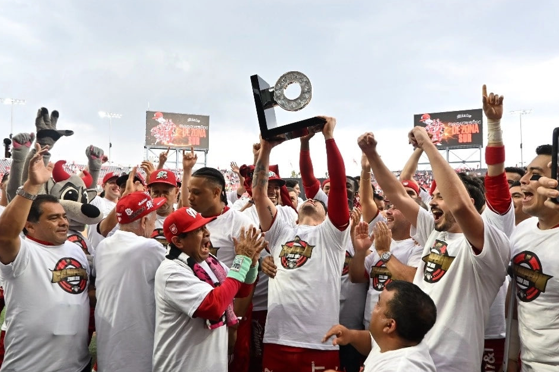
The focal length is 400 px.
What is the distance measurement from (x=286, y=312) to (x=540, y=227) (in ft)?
6.47

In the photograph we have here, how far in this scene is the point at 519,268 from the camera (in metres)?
2.48

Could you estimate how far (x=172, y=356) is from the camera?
2.60m

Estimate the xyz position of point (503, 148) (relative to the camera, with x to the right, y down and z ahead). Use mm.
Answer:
(1494, -249, 2652)

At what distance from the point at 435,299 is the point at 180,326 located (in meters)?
1.66

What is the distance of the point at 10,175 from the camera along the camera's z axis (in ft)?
11.4

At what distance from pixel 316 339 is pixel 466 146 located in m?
33.4

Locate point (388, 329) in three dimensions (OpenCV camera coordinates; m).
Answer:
(0.56, 0.73, 2.03)

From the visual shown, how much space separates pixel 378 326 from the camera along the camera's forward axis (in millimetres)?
2084

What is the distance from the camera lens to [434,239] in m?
2.87

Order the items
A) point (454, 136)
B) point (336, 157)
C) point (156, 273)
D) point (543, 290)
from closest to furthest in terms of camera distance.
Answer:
point (543, 290) → point (156, 273) → point (336, 157) → point (454, 136)

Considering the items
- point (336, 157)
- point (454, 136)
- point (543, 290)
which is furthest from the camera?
point (454, 136)

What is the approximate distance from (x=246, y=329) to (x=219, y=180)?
4.92 feet

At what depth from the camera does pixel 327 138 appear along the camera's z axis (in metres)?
3.33

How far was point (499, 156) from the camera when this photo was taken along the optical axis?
263cm

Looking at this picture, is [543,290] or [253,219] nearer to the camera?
[543,290]

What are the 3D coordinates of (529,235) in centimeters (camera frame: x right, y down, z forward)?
(159, 32, 253)

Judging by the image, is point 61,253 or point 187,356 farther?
point 61,253

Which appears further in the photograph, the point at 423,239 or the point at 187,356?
the point at 423,239

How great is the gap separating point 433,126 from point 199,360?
34.4m

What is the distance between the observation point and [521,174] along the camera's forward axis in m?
4.42

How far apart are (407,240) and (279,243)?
1341mm

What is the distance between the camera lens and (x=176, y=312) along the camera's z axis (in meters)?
2.62
